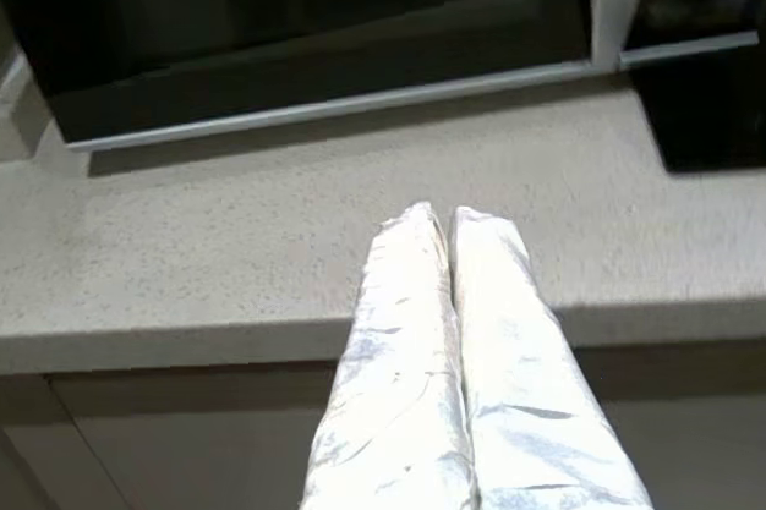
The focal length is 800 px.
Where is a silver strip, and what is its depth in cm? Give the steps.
Location: (547, 73)
Edge pixels: (69, 148), (595, 66)
Size in pixels = √((595 − 69)² + (148 − 66)²) = 532 px
Actual size ≈ 35.3 cm
Distance from the camera = focal length × actual size ÷ size in pixels = 800 × 35.3 ÷ 532 = 53.1 cm
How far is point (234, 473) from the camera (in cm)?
59.7
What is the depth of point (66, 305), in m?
0.470
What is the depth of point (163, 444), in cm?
57.1
